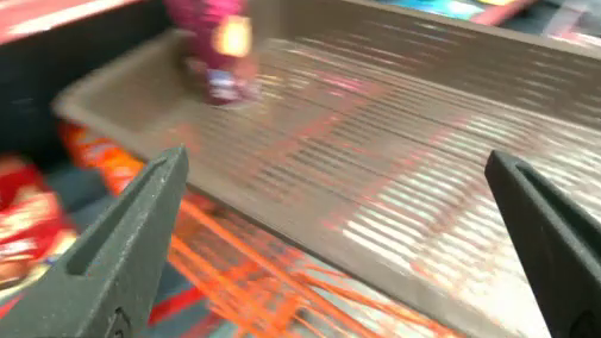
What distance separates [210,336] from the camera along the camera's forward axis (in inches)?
40.45

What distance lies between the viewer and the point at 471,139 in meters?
0.43

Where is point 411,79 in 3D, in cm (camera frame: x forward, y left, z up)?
(50.8, -14.5, 11.8)

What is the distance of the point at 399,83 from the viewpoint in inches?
19.83

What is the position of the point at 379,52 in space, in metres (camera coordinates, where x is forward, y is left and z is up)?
(0.526, -0.107, 0.157)

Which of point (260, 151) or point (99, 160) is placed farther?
point (99, 160)

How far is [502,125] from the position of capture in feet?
1.45

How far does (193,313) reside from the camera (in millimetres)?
1023

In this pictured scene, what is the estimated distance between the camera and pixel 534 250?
9.7cm

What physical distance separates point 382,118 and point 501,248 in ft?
0.65

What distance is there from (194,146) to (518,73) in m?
0.38

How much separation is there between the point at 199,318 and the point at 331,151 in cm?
77.6

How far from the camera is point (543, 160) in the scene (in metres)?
0.40

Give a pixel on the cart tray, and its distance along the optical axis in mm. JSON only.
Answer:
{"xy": [433, 112], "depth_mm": 466}

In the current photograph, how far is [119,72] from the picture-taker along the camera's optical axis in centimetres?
45.4

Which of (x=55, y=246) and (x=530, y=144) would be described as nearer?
(x=530, y=144)

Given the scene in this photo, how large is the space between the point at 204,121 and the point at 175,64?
0.09 m

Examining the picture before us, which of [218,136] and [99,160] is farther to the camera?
[99,160]
